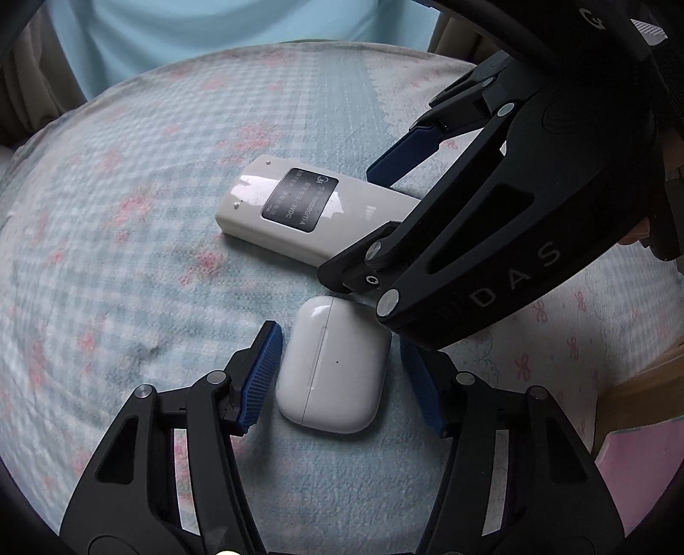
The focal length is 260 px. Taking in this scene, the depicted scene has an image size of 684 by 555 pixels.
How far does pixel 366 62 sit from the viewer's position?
275 mm

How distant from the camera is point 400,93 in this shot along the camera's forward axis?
23.6cm

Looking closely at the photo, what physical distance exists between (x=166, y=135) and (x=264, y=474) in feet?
0.898

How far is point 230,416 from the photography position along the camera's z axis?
0.216 feet

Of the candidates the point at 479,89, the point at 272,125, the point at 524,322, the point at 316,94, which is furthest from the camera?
the point at 316,94

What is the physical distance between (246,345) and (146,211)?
0.400 feet

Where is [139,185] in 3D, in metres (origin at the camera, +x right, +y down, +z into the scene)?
(-0.161, -0.060, 0.157)

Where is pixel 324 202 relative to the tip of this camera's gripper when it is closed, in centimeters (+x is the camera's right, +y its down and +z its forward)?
(-0.8, -6.5, 0.2)

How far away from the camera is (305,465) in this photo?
8.7 centimetres

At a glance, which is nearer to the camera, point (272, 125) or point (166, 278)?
point (166, 278)

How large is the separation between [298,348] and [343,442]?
0.048 metres

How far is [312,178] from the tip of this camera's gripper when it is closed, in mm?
83

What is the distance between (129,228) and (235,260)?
3.62 inches

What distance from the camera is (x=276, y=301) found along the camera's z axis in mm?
125

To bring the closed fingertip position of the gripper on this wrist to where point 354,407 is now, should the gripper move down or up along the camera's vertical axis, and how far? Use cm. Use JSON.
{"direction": "down", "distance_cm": 2.2}

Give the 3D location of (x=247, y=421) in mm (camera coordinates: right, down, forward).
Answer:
(-30, 52, 70)

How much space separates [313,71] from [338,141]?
161mm

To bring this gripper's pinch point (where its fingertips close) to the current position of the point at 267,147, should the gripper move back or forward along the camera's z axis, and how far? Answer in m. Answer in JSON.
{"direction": "forward", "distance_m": 0.047}

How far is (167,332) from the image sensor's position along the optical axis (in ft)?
0.365

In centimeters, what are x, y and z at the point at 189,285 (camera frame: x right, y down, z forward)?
(-8.2, 1.3, 12.5)

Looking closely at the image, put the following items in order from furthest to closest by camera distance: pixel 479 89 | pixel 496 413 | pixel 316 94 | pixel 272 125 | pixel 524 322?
pixel 316 94, pixel 272 125, pixel 524 322, pixel 479 89, pixel 496 413

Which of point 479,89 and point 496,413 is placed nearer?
point 496,413

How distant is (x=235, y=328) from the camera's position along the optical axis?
0.117 m

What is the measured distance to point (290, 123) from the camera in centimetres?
19.4

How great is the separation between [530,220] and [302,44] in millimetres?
409

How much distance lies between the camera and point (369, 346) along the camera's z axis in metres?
0.103

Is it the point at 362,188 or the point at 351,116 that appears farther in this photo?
the point at 351,116
